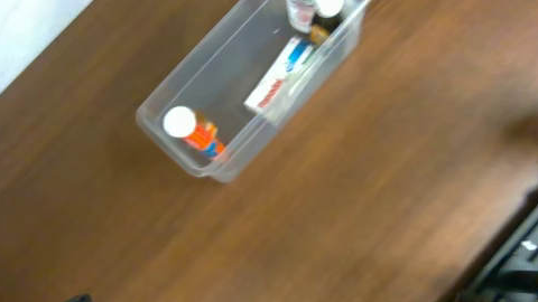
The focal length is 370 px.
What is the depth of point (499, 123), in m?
0.47
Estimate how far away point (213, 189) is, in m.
0.52
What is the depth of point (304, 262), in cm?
47.6
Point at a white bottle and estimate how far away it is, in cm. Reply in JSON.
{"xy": [299, 11], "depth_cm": 50.7}
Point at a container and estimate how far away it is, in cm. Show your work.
Location: (210, 84)
Edge pixels: (220, 22), (304, 102)
Apparent size = √((304 − 220)² + (102 − 22)²) = 116 px
Actual size ≈ 14.9 cm
Distance = focal length × actual size / apparent size = 370 × 14.9 / 116 = 47.5 cm
